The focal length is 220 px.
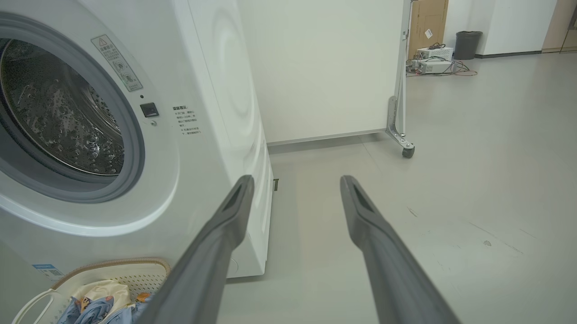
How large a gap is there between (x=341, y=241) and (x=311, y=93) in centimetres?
62.6

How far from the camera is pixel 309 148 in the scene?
114.7cm

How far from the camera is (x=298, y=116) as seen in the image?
0.993 m

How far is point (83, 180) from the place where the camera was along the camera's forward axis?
439 millimetres

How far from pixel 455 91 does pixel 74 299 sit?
7.364 ft

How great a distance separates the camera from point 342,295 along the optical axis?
51.7 centimetres

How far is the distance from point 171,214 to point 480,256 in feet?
2.417

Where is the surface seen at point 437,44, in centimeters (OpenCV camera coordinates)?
(174.3, -157.4, 250.8)

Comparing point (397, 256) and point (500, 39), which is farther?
point (500, 39)

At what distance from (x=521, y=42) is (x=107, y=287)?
12.232 ft

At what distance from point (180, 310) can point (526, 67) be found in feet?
10.349

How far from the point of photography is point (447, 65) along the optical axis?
2046 millimetres

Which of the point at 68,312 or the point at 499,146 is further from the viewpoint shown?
the point at 499,146

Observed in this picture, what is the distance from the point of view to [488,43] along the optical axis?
2.214 metres

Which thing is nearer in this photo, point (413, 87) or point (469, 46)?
point (413, 87)

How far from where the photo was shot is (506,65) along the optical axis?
80.73 inches

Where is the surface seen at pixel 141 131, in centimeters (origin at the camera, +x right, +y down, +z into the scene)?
(-24.3, -7.9, 36.3)

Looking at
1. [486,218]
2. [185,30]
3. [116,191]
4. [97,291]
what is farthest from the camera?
[486,218]

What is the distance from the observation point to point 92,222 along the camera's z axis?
1.509 feet

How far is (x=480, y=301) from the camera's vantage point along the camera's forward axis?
0.459 meters

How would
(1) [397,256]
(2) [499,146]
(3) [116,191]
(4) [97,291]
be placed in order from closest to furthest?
(1) [397,256] → (3) [116,191] → (4) [97,291] → (2) [499,146]

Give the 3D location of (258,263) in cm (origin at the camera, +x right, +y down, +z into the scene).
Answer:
(-7.0, 20.4, 53.0)

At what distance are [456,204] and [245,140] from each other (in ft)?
2.262
